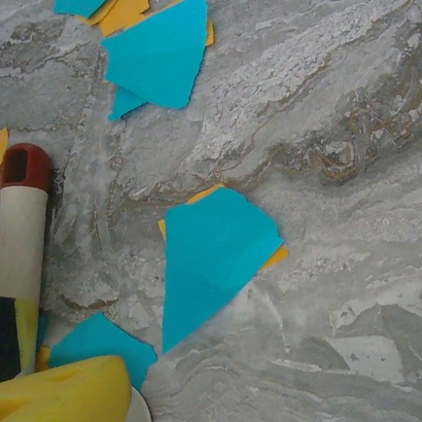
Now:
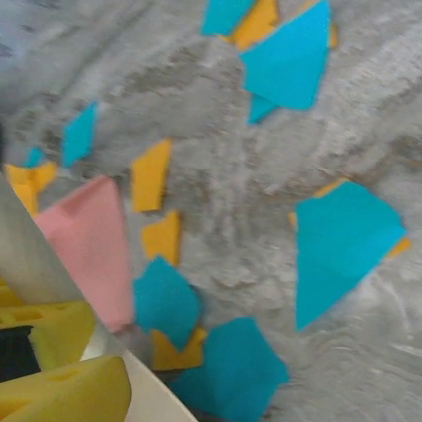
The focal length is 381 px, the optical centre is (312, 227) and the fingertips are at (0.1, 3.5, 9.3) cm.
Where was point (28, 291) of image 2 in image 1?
out of view
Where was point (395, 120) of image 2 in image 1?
[273, 126]
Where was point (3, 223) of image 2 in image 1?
out of view
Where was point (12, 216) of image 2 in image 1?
out of view
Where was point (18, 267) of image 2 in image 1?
out of view
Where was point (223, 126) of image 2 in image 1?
[80, 120]
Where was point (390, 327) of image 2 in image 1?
[267, 341]
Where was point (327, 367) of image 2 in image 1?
[199, 390]
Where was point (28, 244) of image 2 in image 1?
out of view
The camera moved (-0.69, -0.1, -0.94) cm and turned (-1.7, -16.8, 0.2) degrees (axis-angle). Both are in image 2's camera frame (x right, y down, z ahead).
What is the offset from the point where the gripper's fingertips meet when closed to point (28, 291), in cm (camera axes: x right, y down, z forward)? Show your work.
Match in image 1: out of view, so can't triangulate
Depth ≈ 15.9 cm
Right of the camera ≈ -12.0 cm
Down from the camera ≈ 2.7 cm
Offset = (right, down, depth) − fingertips = (-12.0, 2.7, 15.9) − (0.1, 3.5, 9.3) = (-12.1, -0.8, 6.6) cm
Between the fingers? no
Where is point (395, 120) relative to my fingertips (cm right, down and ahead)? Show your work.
Match in image 1: (273, 126)
Lens distortion: small
Corrected for the turn = (273, 126) rotated by (1.7, 16.8, -0.2) degrees = (386, 112)
Shift in x = 386 − 395 = -9 px, too small to triangulate
Depth ≈ 21.7 cm
Right of the camera = (x − centre x) × depth / focal length = (395 − 312) × 21.7 / 381 = 4.7 cm
Down from the camera = (y − centre y) × depth / focal length = (120 − 227) × 21.7 / 381 = -6.1 cm
Offset = (right, down, depth) − fingertips = (4.7, -6.1, 21.7) − (0.1, 3.5, 9.3) = (4.6, -9.6, 12.4) cm
Between the fingers? no
